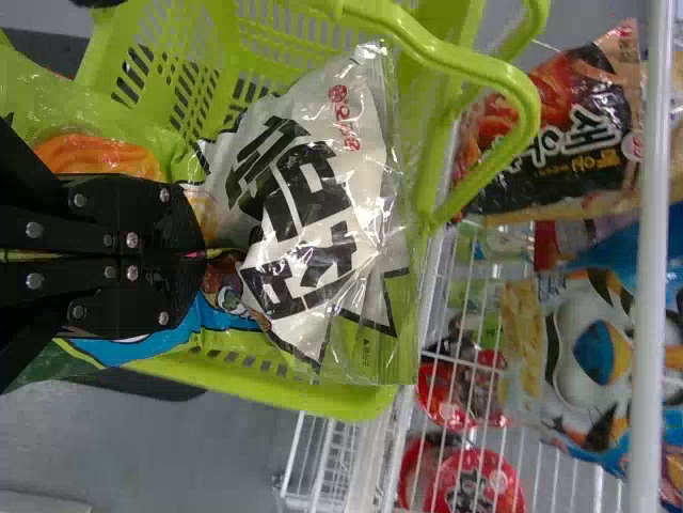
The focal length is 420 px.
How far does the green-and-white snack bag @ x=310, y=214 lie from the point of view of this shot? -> ~16.1 centimetres
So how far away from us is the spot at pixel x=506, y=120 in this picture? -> ~45.3 centimetres
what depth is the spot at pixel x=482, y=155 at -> ~48.0 centimetres
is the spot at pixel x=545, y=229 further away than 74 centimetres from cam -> nope
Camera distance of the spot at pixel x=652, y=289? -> ~20.6 centimetres
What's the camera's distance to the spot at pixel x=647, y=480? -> ~18.6 centimetres
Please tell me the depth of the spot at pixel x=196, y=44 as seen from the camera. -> ~34.0 centimetres
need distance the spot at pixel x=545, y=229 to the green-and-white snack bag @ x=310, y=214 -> ~45.2 centimetres
